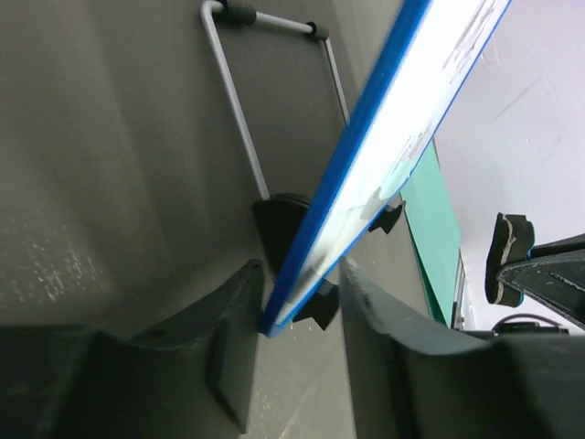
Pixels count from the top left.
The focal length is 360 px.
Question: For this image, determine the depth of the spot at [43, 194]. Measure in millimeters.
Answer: 100 mm.

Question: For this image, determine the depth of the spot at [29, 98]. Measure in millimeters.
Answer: 101 mm.

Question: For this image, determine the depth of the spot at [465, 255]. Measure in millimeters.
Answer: 836 mm.

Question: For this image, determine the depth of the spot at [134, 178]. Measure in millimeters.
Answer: 127 mm.

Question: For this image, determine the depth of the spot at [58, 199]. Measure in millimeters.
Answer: 104 mm.

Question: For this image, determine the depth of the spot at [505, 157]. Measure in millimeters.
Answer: 722 mm.

